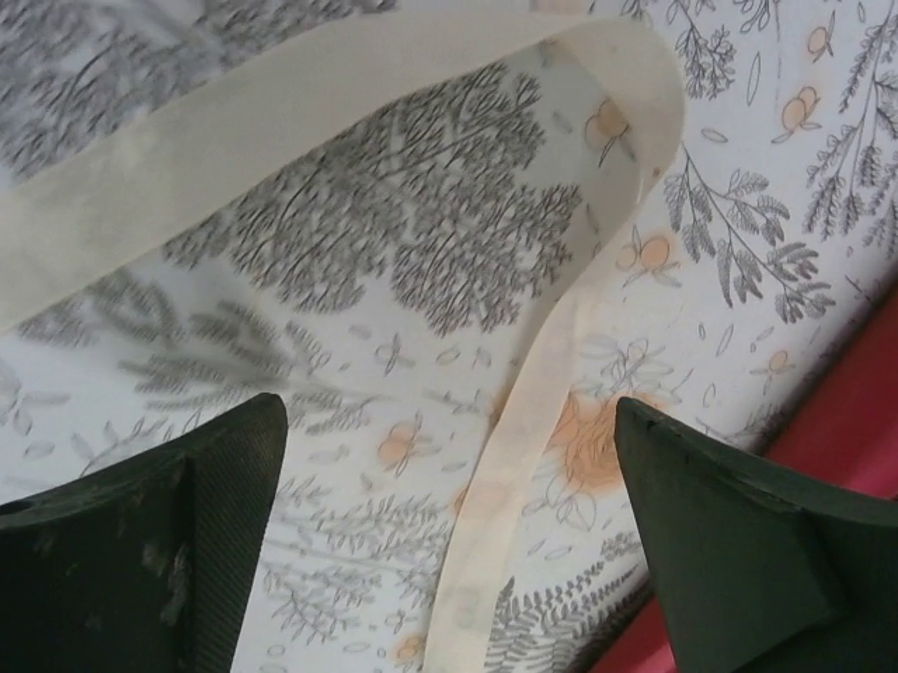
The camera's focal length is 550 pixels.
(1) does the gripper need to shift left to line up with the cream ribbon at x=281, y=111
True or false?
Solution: true
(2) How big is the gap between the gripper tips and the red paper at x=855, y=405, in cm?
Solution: 16.7
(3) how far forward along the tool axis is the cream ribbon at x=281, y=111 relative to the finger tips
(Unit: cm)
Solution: 3.9
